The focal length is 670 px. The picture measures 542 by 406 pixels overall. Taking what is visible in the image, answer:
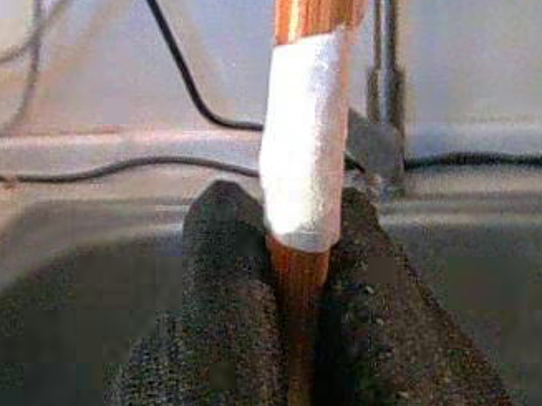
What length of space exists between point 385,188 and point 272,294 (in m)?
0.405

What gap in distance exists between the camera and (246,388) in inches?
2.39

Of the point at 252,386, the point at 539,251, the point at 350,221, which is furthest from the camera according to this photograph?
the point at 539,251

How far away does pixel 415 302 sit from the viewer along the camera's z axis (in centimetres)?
7.2

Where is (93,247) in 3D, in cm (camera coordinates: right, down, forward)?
(-11.5, 2.9, 42.5)

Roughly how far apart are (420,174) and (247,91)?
14.4 cm

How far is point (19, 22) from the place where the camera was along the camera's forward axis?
0.490m

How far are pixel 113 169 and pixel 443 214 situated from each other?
25.4 centimetres

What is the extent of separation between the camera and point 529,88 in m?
0.502

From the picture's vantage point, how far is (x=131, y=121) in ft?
1.720

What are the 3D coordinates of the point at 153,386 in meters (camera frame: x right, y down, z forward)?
(-0.011, 0.017, 0.063)

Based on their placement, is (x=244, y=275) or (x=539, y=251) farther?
(x=539, y=251)

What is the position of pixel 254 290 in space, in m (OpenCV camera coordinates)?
(-0.002, 0.009, 0.072)

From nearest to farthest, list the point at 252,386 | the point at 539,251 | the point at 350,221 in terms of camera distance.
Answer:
the point at 252,386 < the point at 350,221 < the point at 539,251

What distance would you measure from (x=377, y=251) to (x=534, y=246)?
383mm

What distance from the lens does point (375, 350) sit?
0.219 feet

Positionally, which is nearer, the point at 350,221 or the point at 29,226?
the point at 350,221

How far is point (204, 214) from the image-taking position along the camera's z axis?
0.084m

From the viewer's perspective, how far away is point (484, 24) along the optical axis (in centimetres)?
48.4

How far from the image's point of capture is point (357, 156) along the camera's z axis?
44.3cm

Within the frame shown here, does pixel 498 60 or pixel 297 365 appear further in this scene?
pixel 498 60
